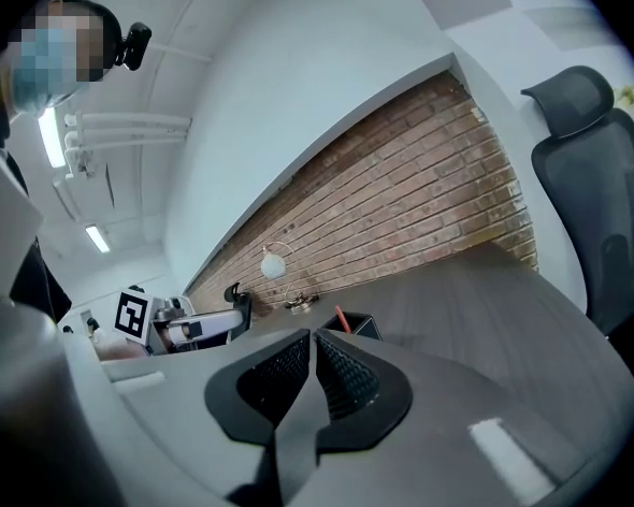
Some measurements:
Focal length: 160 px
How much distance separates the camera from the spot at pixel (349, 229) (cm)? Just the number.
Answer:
74.4
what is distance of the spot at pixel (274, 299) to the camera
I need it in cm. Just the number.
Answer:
120.3
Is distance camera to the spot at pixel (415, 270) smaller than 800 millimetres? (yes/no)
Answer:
yes
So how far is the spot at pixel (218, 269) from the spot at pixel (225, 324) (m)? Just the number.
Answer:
1.735
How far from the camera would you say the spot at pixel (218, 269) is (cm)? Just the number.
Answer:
164.0
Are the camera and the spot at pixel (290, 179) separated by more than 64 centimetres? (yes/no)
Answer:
yes
